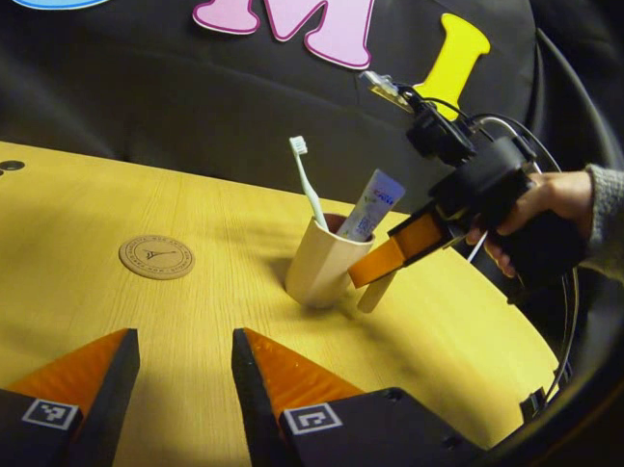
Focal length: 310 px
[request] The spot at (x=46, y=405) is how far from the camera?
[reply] It's about 5.6 centimetres away.
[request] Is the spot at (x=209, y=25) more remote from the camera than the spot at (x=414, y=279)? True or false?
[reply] false
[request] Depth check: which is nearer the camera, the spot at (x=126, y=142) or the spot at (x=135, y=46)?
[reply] The spot at (x=135, y=46) is closer to the camera.
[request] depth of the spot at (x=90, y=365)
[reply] It's 9.2 centimetres away.
